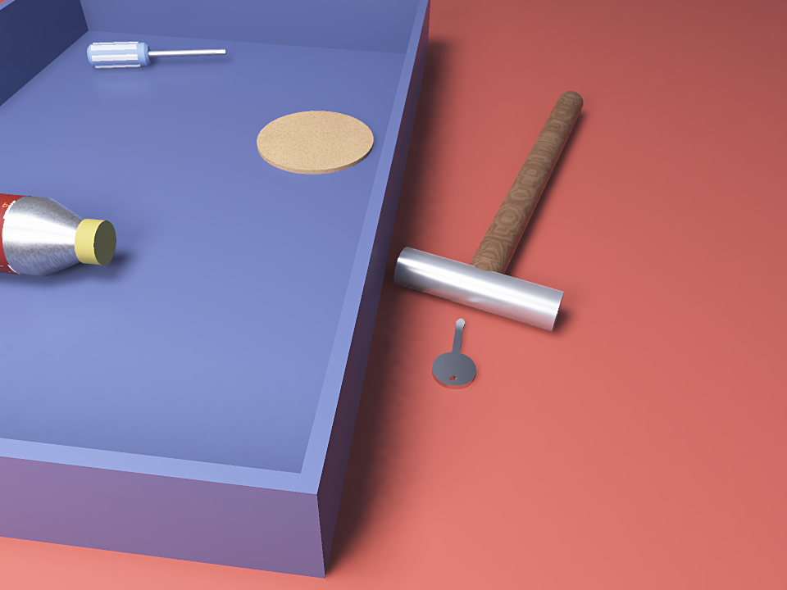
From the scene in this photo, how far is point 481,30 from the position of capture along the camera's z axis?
0.809 meters

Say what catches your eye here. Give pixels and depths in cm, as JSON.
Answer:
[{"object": "key", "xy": [454, 365], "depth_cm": 41.1}, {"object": "screwdriver", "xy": [135, 54], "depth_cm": 68.9}]

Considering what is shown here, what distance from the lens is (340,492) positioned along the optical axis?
343 mm

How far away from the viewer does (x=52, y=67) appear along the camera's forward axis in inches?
27.55

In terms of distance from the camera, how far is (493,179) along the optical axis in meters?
0.570

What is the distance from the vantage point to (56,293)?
44.9cm

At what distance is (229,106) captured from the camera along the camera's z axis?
64.7 centimetres

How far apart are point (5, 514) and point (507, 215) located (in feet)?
1.166

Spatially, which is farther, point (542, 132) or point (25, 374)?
point (542, 132)

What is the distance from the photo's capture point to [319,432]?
0.940ft

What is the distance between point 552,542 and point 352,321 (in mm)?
148

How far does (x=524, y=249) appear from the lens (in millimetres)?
502

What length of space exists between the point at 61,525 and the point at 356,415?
0.155 meters

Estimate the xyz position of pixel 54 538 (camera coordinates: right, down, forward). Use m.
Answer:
(-0.163, 0.117, 0.321)

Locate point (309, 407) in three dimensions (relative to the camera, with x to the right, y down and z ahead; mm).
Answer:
(-48, 65, 385)

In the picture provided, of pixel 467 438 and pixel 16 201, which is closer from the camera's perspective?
pixel 467 438

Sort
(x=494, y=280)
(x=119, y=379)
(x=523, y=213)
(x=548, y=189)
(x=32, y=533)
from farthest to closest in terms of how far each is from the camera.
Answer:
(x=548, y=189) > (x=523, y=213) > (x=494, y=280) > (x=119, y=379) > (x=32, y=533)

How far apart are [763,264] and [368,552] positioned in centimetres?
36.5
